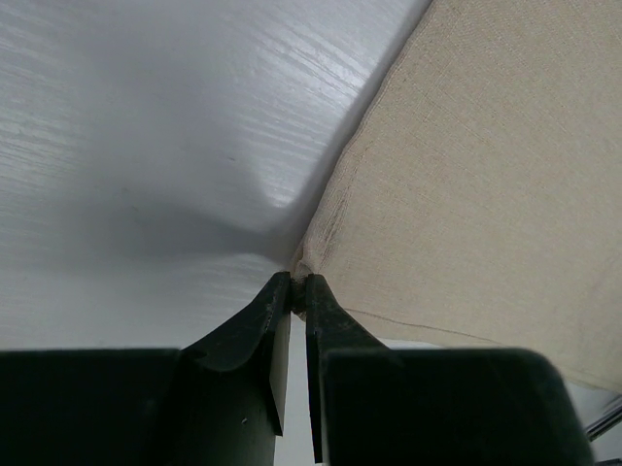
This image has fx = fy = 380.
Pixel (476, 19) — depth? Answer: 148 millimeters
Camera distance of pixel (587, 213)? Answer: 241 millimeters
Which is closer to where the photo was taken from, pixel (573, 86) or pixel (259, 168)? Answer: pixel (259, 168)
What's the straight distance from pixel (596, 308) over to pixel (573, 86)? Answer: 210 millimeters
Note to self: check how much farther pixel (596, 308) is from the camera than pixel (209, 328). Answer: 141 millimeters
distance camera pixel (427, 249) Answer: 202 millimeters
